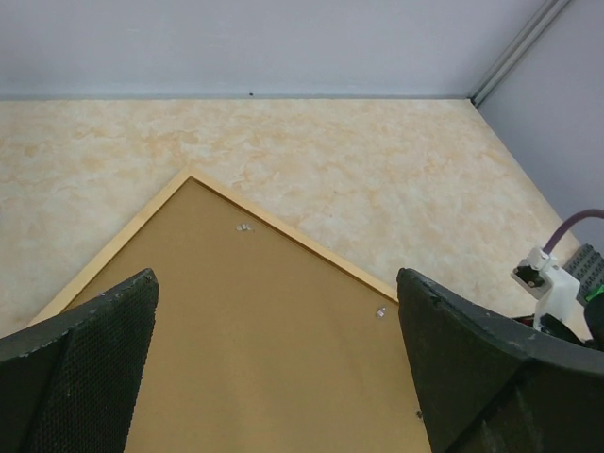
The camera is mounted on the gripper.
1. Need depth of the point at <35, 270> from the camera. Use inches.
Approximately 16.1 in.
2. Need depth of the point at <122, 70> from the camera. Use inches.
Approximately 22.6 in.
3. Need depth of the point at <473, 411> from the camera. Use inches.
Approximately 3.7 in.
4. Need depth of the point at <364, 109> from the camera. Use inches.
Approximately 30.2 in.
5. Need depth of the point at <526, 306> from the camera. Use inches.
Approximately 24.6 in.
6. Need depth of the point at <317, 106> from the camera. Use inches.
Approximately 28.6 in.
